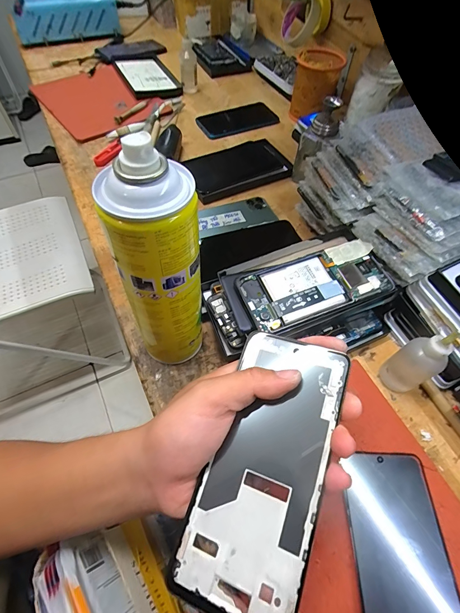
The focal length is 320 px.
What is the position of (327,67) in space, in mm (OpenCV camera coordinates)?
(162, -396, 524)

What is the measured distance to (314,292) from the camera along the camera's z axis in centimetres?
32.1

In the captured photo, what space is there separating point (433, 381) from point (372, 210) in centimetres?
19.6

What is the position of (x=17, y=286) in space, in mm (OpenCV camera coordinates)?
(-487, -47, 724)

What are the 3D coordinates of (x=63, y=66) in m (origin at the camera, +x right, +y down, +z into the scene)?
(-0.330, -0.475, 0.625)

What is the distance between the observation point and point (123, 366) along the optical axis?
1.043m

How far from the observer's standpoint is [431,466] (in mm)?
293

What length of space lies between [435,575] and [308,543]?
0.148 meters

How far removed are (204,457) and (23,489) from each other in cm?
15.1

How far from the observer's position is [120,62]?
62.6cm

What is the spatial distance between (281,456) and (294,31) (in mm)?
741

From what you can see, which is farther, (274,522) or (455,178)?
(455,178)

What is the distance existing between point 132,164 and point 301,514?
22.1 cm

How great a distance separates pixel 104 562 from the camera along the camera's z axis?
290 millimetres

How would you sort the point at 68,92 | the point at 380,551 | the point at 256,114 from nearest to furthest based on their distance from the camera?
the point at 380,551
the point at 256,114
the point at 68,92

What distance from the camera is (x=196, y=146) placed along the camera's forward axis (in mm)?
548

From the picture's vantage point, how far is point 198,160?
20.02 inches

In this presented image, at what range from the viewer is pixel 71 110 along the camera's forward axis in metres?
0.690

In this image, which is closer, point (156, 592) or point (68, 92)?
point (156, 592)

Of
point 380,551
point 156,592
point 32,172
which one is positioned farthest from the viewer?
point 32,172

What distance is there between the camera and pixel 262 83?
65.9 centimetres

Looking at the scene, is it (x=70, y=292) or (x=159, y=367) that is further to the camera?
(x=70, y=292)

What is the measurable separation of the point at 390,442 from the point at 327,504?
0.085 m
